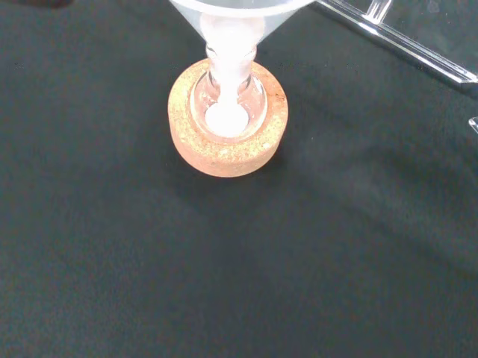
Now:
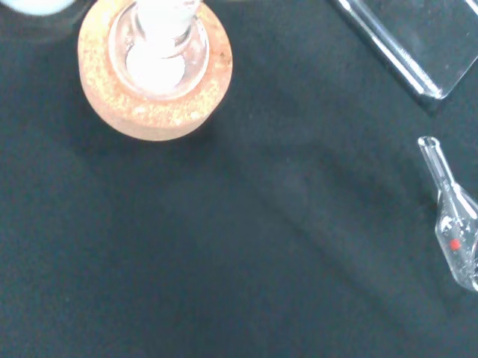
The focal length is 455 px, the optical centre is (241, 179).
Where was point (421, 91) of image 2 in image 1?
[460, 81]
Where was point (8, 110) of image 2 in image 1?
[128, 179]
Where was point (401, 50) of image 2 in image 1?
[431, 52]
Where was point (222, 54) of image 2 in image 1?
[276, 94]
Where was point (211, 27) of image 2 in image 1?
[263, 77]
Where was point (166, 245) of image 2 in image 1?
[269, 257]
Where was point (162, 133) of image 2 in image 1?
[244, 166]
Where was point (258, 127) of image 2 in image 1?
[320, 146]
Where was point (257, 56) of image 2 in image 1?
[305, 90]
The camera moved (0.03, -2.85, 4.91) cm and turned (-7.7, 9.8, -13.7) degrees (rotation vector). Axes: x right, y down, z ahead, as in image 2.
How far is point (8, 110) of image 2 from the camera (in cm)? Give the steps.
In image 1: (128, 179)
Lens distortion: small
Without the rotation = (128, 179) rotated by (7.7, -9.8, 13.7) degrees = (50, 77)
Parallax in x = 50 - 8 = 42 px
Pixels from centre = 50 - 241 = -191 px
Depth = (focal length * move right - pixels from centre * move ahead) / parallax = (455 * 0.03 - (-191) * 4.91) / 42 = (13.65 - (-937.81)) / 42 = 951.46 / 42 = 22.7 cm
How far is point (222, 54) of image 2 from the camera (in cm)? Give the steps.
In image 1: (276, 94)
Lens distortion: small
Without the rotation = (276, 94) rotated by (7.7, -9.8, 13.7) degrees = (226, 31)
Parallax in y = 31 - 54 = -23 px
Pixels from centre = 31 - 179 = -148 px
Depth = (focal length * move down - pixels from centre * move ahead) / parallax = (455 * (-2.85) - (-148) * 4.91) / (-23) = (-1296.75 - (-726.68)) / (-23) = -570.07 / (-23) = 24.8 cm
